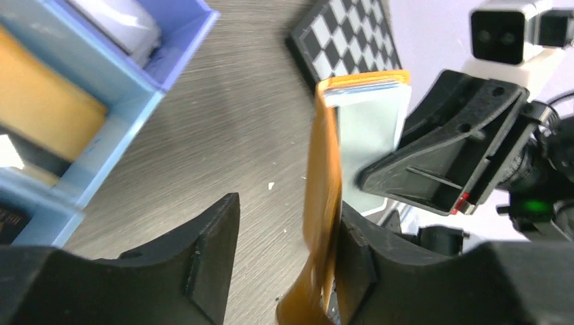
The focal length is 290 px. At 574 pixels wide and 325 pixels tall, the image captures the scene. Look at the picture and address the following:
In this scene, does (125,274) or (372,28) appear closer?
(125,274)

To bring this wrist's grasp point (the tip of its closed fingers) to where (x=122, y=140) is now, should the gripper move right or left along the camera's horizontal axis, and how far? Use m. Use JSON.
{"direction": "left", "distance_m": 0.083}

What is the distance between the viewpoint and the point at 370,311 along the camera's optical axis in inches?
2.91

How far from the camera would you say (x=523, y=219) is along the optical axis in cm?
28.4

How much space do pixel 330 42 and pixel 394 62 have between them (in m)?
0.263

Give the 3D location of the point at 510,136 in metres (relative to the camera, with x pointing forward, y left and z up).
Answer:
(0.204, -0.158, 0.019)

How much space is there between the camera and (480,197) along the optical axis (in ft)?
0.702

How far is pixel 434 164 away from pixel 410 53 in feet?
1.906

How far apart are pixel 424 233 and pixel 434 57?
1.339 ft

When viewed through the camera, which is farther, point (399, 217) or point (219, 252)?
point (399, 217)

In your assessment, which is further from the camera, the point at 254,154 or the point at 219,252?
the point at 254,154

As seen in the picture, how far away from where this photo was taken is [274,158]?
35.4 centimetres

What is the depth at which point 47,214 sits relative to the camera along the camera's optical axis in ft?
0.504

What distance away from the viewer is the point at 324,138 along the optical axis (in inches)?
4.89

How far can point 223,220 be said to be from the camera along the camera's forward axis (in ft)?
0.373

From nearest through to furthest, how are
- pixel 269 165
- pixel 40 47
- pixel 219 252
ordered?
pixel 219 252, pixel 40 47, pixel 269 165

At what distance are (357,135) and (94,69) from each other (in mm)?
160

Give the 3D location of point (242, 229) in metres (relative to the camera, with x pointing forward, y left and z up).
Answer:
(0.313, 0.047, -0.070)

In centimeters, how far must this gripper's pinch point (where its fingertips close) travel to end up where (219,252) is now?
4.9

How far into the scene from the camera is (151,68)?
211 millimetres

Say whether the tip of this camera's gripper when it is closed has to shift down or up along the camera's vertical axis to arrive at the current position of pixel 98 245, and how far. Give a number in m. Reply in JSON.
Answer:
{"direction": "down", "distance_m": 0.040}

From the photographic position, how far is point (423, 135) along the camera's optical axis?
204mm

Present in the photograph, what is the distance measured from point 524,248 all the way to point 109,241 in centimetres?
24.4

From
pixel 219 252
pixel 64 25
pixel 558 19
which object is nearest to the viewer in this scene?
pixel 219 252

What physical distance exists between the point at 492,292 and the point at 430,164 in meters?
0.189

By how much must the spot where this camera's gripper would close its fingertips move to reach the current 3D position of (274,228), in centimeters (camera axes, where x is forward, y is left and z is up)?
(20.0, 1.2, -6.0)

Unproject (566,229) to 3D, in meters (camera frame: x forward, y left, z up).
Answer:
(0.271, -0.262, -0.062)
